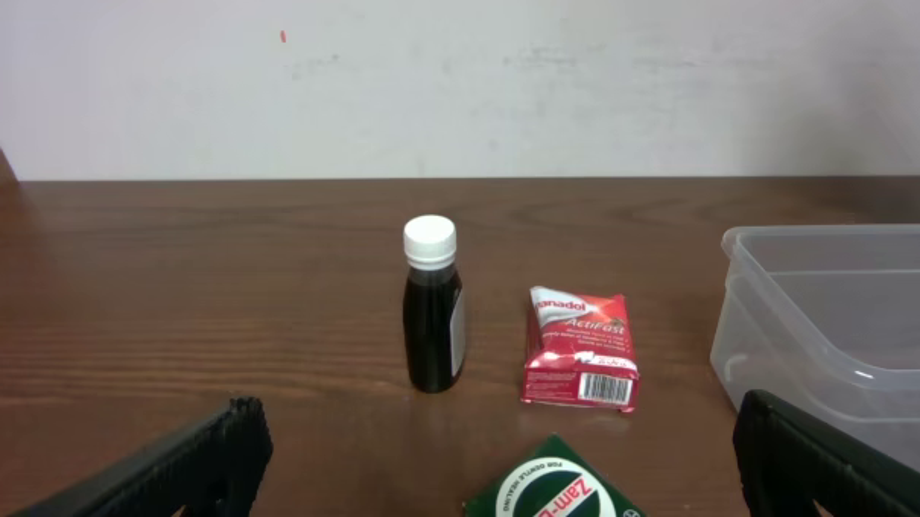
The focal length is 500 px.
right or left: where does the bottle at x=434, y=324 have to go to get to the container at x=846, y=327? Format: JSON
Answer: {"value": "right"}
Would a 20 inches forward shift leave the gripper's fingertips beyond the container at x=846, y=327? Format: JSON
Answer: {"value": true}
